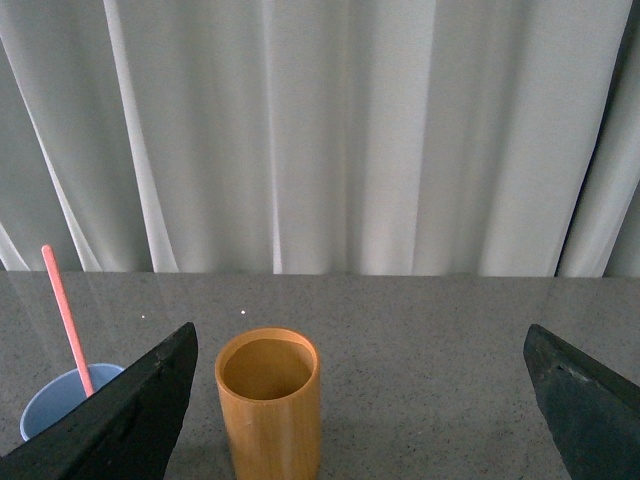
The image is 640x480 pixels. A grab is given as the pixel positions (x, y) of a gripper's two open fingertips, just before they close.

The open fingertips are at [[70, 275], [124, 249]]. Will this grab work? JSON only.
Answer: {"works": false, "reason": "finger_hits_object"}

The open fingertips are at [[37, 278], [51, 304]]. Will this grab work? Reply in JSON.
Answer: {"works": false, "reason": "slips"}

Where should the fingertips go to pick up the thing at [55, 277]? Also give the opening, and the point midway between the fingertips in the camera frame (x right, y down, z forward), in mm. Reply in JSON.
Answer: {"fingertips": [[62, 264], [81, 304]], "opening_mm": 74, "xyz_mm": [-205, 31, 325]}

